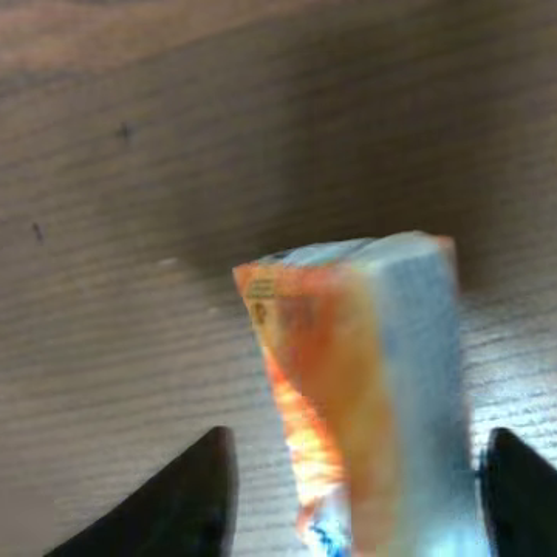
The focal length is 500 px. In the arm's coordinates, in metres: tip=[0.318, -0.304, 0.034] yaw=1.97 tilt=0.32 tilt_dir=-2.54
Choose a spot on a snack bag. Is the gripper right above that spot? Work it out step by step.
Snack bag: at (384, 508)
Spot straight below the gripper: (349, 456)
Error right in the picture: about 0.006 m
Error up in the picture: about -0.003 m
Picture right, in the arm's axes = (cos(yaw), sin(yaw)) = (cos(1.97), sin(1.97)) = (-0.389, 0.921)
Picture up, in the arm's axes = (-sin(yaw), cos(yaw)) = (-0.921, -0.389)
Move = error right * picture right + error up * picture up = 0.006 * (-0.389, 0.921) + (-0.003) * (-0.921, -0.389) = (0.000, 0.007) m
New position = tip + move = (0.318, -0.304) + (0.000, 0.007) = (0.318, -0.297) m
Distance to move = sqrt(0.000^2 + 0.007^2) = 0.007 m
Lined up (within 0.02 m)? 0.007 < 0.02, so yes
